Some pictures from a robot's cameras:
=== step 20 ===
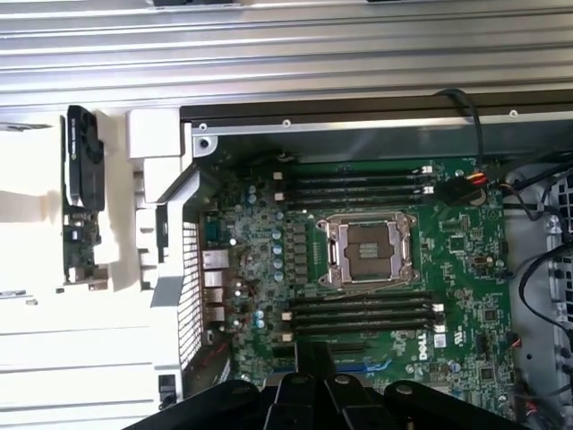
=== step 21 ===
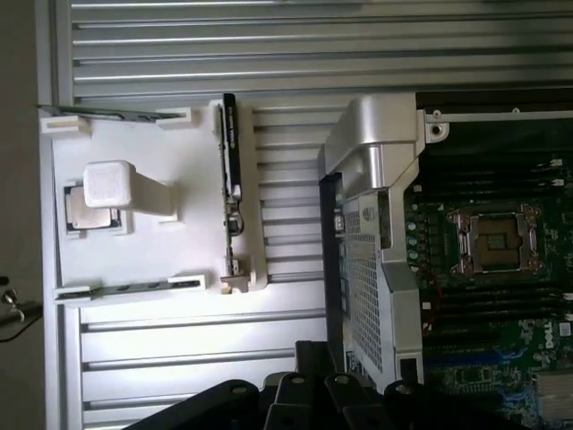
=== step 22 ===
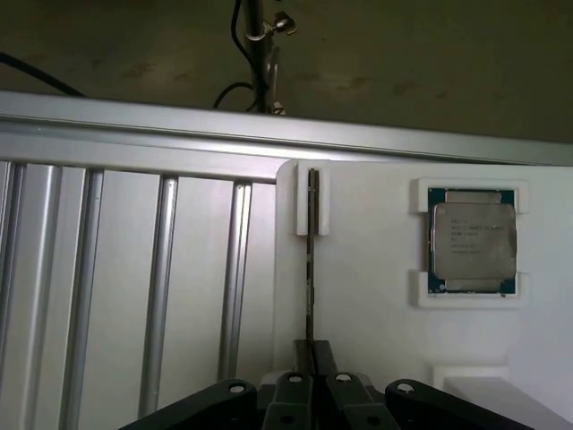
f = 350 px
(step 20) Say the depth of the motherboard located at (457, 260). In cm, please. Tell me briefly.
Approximately 36.0 cm.

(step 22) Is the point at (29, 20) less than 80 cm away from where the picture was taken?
no

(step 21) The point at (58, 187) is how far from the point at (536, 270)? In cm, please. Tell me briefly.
Just about 50.3 cm.

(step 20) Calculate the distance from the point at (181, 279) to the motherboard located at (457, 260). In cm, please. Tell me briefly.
Approximately 27.8 cm.

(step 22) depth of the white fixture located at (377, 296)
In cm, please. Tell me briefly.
Around 18.5 cm.

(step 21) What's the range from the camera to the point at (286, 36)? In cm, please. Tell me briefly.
I'd say 38.4 cm.

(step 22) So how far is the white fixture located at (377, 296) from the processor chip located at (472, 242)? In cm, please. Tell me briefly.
Approximately 5.5 cm.

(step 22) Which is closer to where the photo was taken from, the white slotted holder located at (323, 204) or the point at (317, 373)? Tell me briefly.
Going with the point at (317, 373).

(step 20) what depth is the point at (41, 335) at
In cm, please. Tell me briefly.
Roughly 37.2 cm.

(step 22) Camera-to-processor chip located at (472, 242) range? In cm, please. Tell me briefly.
About 17.6 cm.

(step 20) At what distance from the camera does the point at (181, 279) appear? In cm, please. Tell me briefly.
Somewhere near 22.1 cm.

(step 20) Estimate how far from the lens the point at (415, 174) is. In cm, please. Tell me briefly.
Maybe 35.9 cm.

